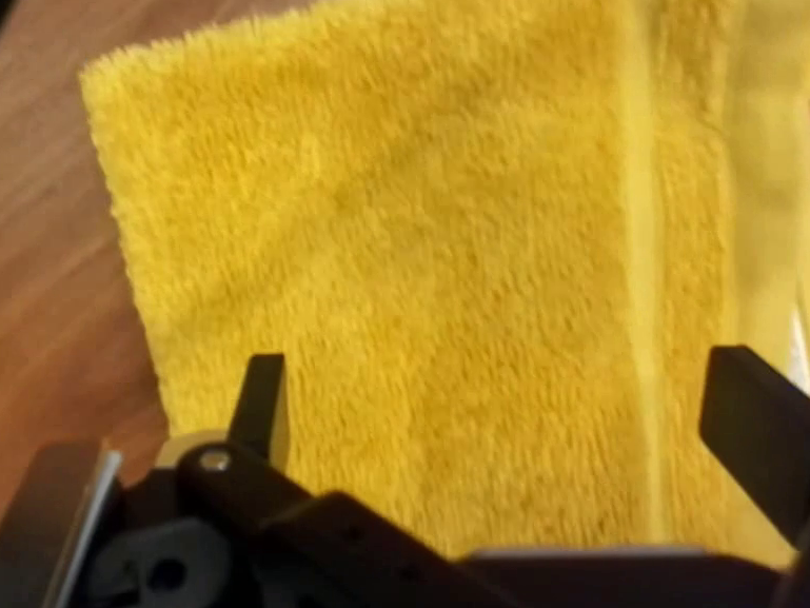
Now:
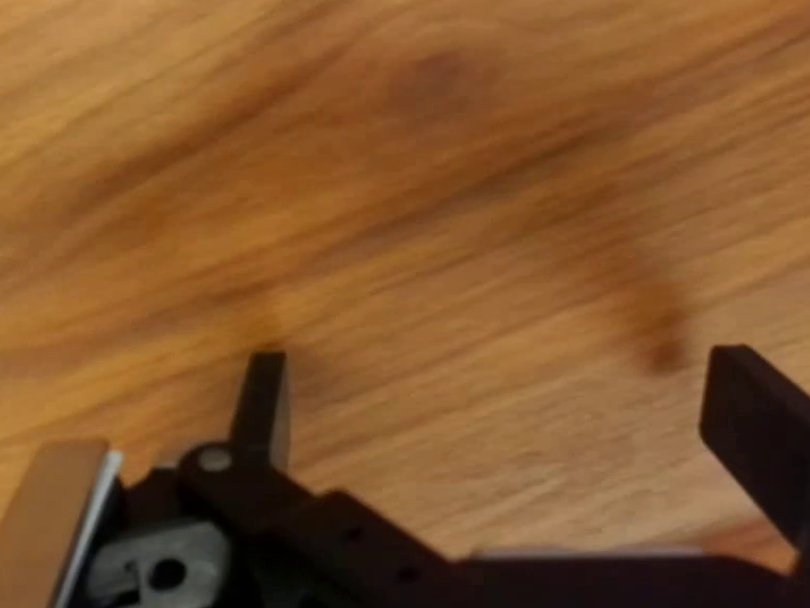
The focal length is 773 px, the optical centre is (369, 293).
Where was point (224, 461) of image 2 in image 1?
on the gripper
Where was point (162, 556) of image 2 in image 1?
on the gripper
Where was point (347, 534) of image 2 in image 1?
on the gripper
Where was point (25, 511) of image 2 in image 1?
on the gripper
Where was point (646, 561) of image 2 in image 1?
on the gripper
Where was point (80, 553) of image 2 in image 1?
on the gripper
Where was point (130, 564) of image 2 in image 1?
on the gripper
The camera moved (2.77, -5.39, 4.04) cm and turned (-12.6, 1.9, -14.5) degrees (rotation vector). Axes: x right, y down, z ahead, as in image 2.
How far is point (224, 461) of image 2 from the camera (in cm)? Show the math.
Same point in image 1: it moves with the camera, so can't triangulate
Depth by eye ≈ 11.4 cm
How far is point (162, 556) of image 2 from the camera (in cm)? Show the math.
Same point in image 1: it moves with the camera, so can't triangulate
Depth by eye ≈ 11.1 cm
